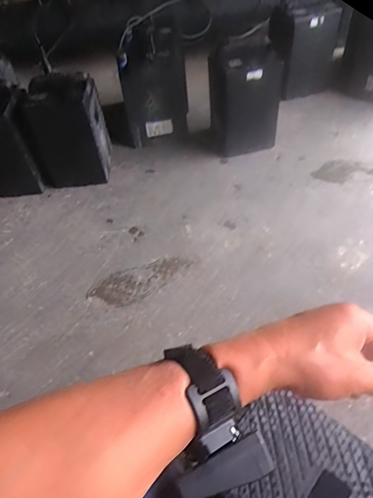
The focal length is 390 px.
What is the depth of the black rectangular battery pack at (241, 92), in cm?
107.9
